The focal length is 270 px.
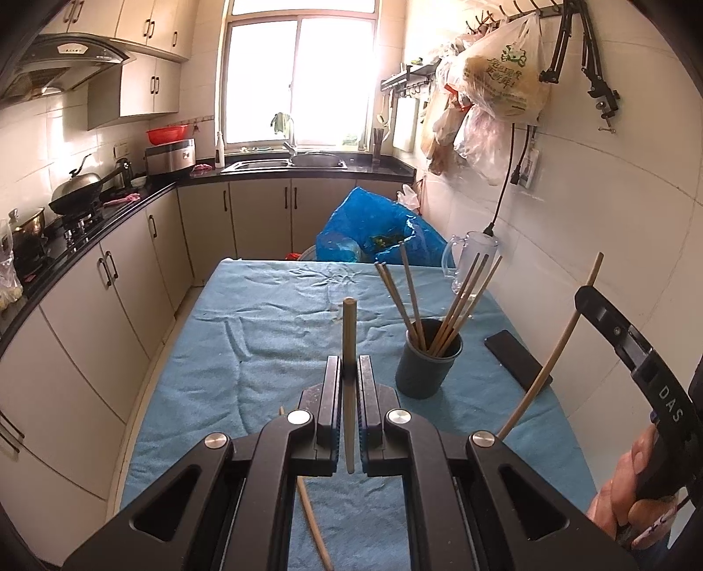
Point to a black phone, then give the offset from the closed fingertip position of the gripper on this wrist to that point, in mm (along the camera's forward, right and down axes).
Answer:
(516,359), offset (316, 330, 95)

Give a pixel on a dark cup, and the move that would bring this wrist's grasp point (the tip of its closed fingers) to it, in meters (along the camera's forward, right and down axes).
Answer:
[428,358], offset (0.199, 0.102, 0.048)

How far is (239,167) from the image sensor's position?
147.4 centimetres

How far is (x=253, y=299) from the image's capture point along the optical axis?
0.544 metres

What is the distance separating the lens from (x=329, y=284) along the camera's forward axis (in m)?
0.614

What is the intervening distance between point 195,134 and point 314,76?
986mm

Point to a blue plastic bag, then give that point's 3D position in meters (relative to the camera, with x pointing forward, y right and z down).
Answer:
(374, 232), at (0.951, 0.089, -0.221)

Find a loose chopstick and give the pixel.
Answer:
(314, 525)

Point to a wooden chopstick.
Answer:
[349,325]

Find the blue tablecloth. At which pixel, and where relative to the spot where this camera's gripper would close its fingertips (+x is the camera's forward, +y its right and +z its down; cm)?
(273, 316), offset (37.5, -14.6, 0.9)

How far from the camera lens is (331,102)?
1.650 m

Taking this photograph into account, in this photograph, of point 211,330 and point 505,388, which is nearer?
point 505,388

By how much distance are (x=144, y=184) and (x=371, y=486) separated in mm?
1839

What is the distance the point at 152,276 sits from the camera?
1140 mm

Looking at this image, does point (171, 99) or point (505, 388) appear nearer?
point (505, 388)

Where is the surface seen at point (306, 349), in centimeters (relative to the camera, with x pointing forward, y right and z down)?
(44.9, -7.3, 9.5)

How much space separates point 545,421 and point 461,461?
44.5 cm

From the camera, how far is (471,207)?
0.898m

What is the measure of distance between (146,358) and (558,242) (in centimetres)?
168.9

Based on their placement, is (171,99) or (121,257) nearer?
(121,257)

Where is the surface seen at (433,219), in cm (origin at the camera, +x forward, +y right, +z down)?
(122.7, 40.9, -35.9)

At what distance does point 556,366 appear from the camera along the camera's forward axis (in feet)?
1.637

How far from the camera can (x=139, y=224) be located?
968 millimetres
